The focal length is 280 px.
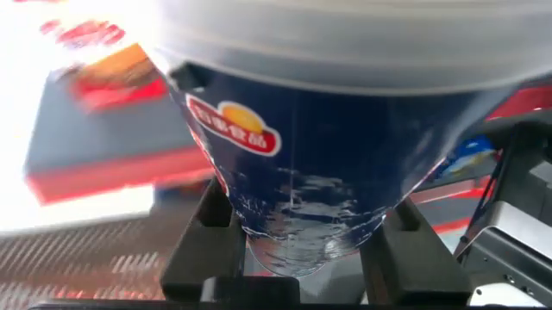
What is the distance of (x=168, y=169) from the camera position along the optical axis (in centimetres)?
34.9

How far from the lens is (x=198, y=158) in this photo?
35.0 centimetres

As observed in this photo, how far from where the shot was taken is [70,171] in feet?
1.069

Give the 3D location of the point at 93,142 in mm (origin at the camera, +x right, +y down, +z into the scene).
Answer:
(-217, -19, 332)

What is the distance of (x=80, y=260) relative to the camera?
36.5cm

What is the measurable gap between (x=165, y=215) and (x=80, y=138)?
140 mm

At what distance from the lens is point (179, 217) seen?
15.14 inches

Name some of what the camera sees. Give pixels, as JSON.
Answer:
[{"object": "chips can", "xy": [319, 147]}]

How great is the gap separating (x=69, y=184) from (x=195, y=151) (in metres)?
0.150

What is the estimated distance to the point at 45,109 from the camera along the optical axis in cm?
33.4

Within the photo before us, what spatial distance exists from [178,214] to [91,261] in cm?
12.7

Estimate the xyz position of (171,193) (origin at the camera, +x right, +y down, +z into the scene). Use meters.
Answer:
(-0.140, 0.047, 0.378)

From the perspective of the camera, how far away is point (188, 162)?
1.149 feet

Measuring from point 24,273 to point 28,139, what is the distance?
17.2 cm

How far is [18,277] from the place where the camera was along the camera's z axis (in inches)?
13.72
